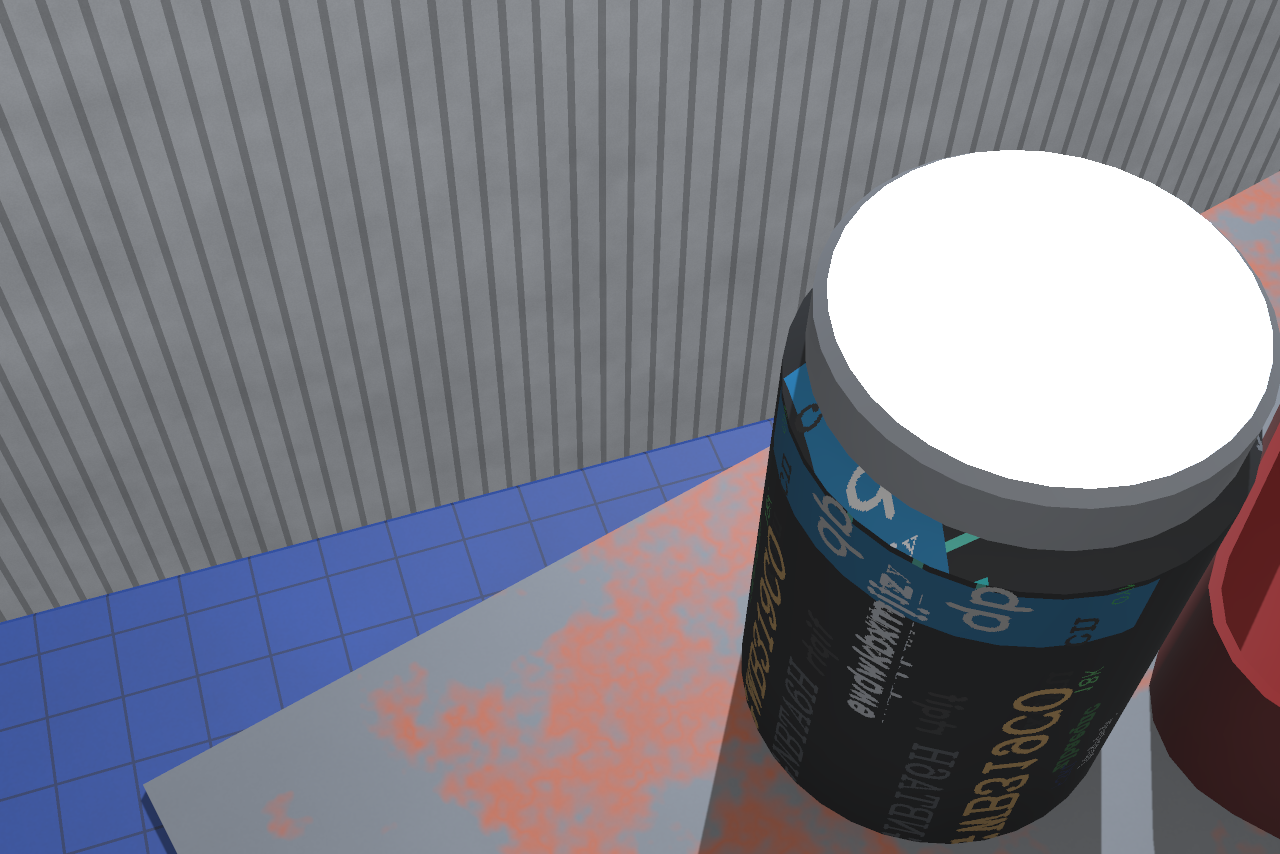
### Which has more distance from the camera: the point at [409, 167] or the jar at [995, 483]?
the point at [409, 167]

### Which has more distance from the camera: the point at [1224, 434] or the point at [1247, 614]?
the point at [1247, 614]

### Which has more distance from the camera: the point at [1278, 682] or the point at [985, 467]?
the point at [1278, 682]

### Which has more distance from the camera: the point at [474, 561] or the point at [832, 730]?
the point at [474, 561]

